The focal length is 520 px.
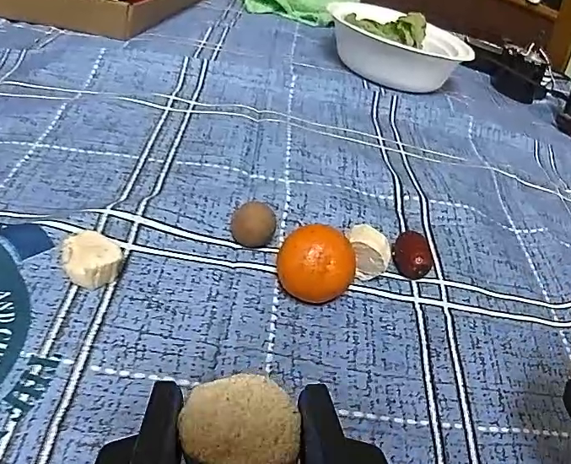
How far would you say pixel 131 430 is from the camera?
0.529 feet

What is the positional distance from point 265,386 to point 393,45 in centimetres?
37.8

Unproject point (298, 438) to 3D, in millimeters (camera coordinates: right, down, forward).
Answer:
(4, 45, 108)

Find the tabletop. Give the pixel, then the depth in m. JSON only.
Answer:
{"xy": [520, 191], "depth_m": 0.370}

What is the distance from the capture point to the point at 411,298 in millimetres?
248

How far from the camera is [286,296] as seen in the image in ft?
0.763

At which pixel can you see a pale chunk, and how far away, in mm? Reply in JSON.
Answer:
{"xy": [91, 259], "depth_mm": 208}

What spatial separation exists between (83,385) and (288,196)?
153 mm

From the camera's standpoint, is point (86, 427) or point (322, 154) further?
point (322, 154)

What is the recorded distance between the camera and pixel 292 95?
407 millimetres

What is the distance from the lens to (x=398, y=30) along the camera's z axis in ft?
1.583

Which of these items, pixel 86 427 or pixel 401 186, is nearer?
pixel 86 427

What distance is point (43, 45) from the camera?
41.5cm

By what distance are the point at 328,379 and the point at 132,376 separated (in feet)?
0.250

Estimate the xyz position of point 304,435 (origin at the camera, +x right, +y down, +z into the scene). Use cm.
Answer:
(0.5, 4.4, 10.7)

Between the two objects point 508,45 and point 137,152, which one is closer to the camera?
point 137,152

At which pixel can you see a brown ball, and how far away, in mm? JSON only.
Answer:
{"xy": [252, 223], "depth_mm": 245}

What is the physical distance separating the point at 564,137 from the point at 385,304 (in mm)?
381

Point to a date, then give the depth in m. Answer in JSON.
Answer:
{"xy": [412, 254], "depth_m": 0.256}

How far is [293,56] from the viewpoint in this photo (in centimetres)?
48.5

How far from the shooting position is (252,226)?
0.245 m
